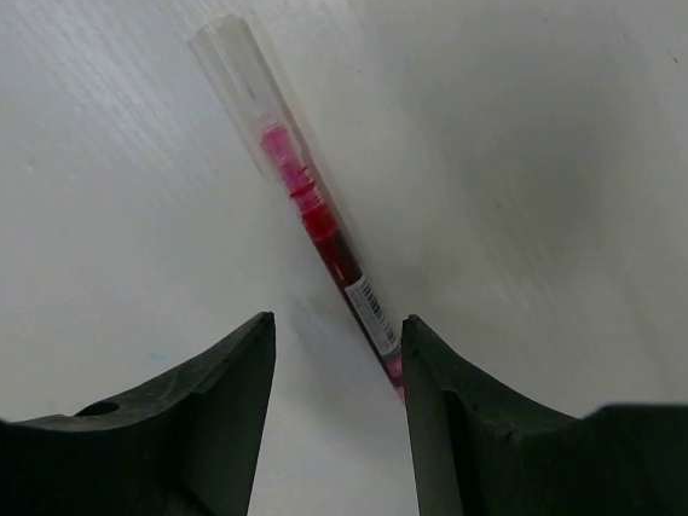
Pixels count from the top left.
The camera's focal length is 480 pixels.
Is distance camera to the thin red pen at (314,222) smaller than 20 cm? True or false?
True
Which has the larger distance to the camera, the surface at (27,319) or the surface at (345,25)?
surface at (27,319)
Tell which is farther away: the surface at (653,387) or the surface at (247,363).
surface at (653,387)
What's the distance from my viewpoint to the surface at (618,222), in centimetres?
14.0
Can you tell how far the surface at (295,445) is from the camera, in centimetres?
19.9
